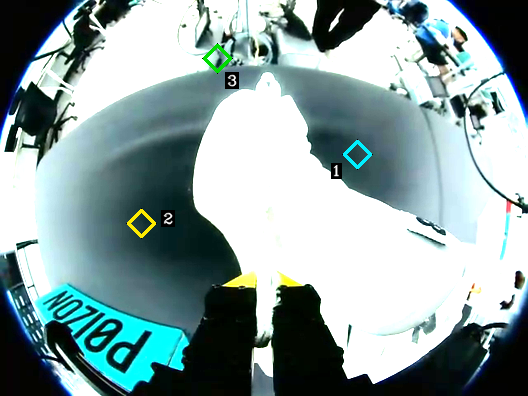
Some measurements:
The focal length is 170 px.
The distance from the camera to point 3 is 26.8 inches.
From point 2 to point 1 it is 12.8 inches.
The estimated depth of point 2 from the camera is 7.9 inches.
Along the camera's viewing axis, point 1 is 8.7 inches out.
